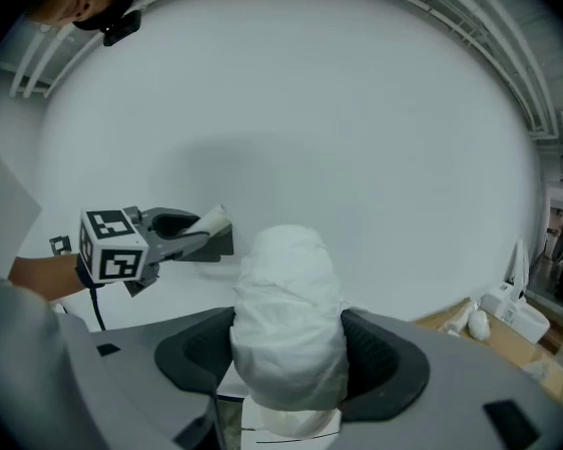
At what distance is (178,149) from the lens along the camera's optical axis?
1.285 feet

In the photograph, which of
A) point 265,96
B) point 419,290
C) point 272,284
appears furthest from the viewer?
point 419,290

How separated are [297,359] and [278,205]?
1.256ft

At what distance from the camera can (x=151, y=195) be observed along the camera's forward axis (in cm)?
41.0

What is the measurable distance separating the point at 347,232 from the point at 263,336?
0.425 meters

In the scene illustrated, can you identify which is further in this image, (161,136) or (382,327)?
(161,136)

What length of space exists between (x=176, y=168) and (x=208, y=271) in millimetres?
333

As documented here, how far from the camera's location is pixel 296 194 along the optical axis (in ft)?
1.369

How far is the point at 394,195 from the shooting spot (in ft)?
1.373

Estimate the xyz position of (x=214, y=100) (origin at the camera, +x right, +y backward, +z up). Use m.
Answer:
(-0.204, -0.373, 0.378)

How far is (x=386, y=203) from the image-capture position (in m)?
0.422

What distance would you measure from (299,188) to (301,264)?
358 mm

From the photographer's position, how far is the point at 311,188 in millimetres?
415

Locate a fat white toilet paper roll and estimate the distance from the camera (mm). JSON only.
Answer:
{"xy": [288, 292], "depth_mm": 73}

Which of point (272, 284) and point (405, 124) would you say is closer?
point (272, 284)

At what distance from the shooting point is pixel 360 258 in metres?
0.446

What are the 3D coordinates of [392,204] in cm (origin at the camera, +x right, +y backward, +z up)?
(35.7, -42.2, 6.9)

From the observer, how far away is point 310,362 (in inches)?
2.25
